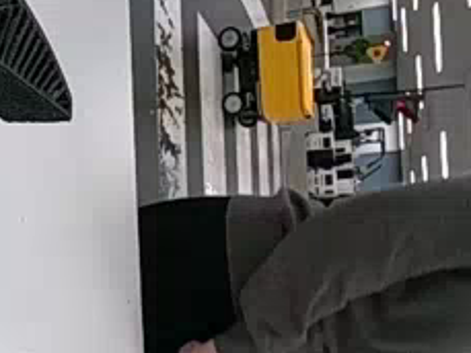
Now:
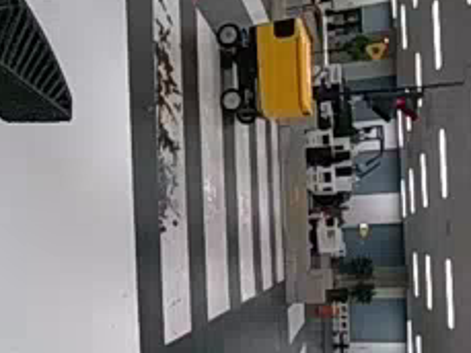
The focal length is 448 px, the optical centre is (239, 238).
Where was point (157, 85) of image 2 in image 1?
[158, 88]
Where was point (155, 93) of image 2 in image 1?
[156, 96]
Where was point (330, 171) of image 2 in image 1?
[331, 173]
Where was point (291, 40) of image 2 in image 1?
[292, 42]
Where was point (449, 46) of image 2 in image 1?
[449, 48]
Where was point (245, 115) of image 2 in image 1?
[247, 119]
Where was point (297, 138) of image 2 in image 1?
[298, 141]
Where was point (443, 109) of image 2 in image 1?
[444, 112]
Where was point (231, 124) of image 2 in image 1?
[232, 127]
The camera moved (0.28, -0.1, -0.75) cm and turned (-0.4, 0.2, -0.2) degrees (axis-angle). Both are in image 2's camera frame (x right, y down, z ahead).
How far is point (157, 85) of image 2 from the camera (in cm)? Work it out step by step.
Match in image 1: (158, 88)
Lens distortion: small
Corrected for the turn = (158, 88) rotated by (0.4, -0.2, 0.2) degrees = (157, 84)
Shift in y = 84 − 85 = -1 px, too small to triangulate
Depth ≈ 248.4 cm
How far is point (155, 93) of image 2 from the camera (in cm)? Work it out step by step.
Match in image 1: (156, 96)
Lens distortion: small
Corrected for the turn = (156, 96) rotated by (0.4, -0.2, 0.2) degrees = (155, 92)
Shift in y = 92 − 93 = -1 px, too small to triangulate
Depth ≈ 244.0 cm
